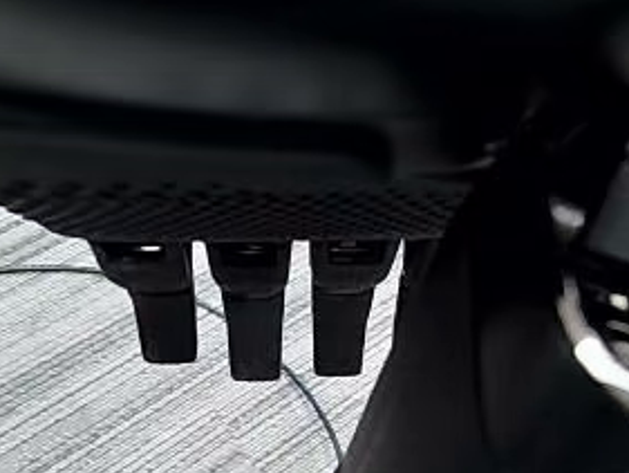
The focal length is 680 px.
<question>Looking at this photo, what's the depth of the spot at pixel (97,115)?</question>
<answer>Seen from the camera, the spot at pixel (97,115) lies at a depth of 6.2cm.</answer>
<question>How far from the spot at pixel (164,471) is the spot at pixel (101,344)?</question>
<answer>The distance of the spot at pixel (101,344) from the spot at pixel (164,471) is about 14.0cm.</answer>
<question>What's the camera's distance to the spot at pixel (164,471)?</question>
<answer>Measured from the camera, the spot at pixel (164,471) is 60.9cm away.</answer>
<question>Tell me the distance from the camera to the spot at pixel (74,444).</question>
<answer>Looking through the camera, the spot at pixel (74,444) is about 60.8cm away.</answer>
